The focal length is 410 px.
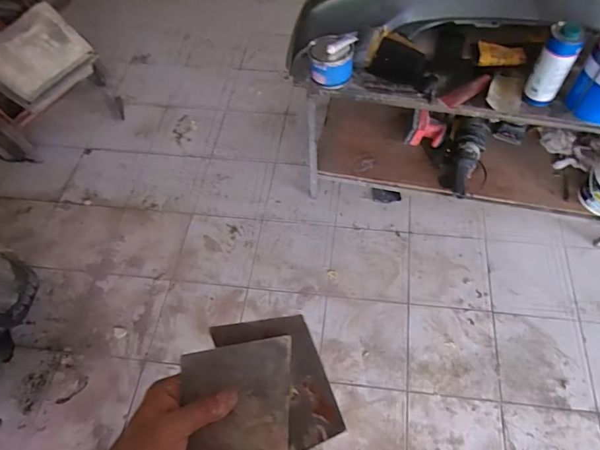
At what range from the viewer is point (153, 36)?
233.5 centimetres

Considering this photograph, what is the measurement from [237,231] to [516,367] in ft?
3.613

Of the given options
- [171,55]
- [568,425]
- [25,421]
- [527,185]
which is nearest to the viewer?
[568,425]

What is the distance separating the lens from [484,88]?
1.118 m

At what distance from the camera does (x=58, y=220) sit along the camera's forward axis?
5.679ft

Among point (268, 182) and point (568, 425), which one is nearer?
point (568, 425)

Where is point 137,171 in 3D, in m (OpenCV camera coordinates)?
(-0.700, -0.233, 1.830)

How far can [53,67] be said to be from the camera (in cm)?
158.6

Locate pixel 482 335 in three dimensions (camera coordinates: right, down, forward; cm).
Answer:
(61.7, 37.4, 134.7)

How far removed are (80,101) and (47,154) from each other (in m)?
0.302

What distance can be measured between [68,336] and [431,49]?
1531 millimetres

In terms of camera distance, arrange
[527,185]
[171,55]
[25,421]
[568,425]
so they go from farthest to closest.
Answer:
1. [171,55]
2. [527,185]
3. [25,421]
4. [568,425]

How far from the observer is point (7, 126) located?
1.825m

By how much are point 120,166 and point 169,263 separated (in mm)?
563

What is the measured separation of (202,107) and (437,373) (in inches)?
60.70

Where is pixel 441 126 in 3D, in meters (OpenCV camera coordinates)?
(0.541, -0.375, 1.527)

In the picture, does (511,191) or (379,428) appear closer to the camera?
(379,428)

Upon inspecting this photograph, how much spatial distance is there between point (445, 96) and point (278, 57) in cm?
123.4

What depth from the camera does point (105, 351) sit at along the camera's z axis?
143.3 cm

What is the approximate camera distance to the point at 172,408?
37.0cm

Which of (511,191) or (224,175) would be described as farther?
(224,175)

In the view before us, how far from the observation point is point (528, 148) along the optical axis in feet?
5.118

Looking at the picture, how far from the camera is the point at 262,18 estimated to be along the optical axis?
224.8 cm
